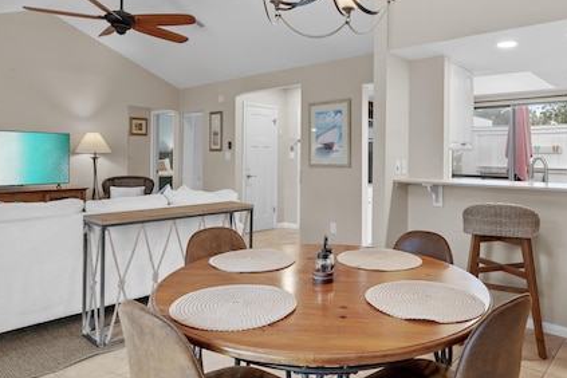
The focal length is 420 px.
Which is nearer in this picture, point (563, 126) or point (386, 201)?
point (386, 201)

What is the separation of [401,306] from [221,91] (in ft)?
18.3

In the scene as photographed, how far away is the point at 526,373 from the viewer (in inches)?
86.1

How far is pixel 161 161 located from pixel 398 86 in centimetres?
557

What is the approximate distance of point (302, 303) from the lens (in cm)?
135

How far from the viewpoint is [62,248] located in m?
2.90

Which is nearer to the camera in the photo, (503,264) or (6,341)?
(503,264)

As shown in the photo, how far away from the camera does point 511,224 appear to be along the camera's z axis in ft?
7.68

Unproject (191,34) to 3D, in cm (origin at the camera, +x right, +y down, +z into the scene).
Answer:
(-115, -197, 528)

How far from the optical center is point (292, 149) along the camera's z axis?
686 cm

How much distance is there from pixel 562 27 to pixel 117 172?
6.22 metres

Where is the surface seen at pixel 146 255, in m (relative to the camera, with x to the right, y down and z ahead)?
(-0.96, 0.46, 3.20)

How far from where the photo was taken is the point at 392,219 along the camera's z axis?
3.06 meters

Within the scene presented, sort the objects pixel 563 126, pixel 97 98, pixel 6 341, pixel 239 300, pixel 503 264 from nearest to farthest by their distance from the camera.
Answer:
pixel 239 300 < pixel 503 264 < pixel 6 341 < pixel 563 126 < pixel 97 98

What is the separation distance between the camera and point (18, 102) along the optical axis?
5.86 metres

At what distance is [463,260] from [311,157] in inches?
103

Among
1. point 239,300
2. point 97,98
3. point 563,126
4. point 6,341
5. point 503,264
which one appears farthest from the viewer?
point 97,98

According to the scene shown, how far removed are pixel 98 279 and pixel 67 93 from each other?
4.21 m

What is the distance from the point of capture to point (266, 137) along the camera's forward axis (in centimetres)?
656

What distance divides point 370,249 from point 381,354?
1.01 meters

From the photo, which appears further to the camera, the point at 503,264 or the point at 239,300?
the point at 503,264

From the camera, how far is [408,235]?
2127 millimetres

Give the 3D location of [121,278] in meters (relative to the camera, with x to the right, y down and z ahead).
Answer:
(-1.05, 0.58, 2.99)
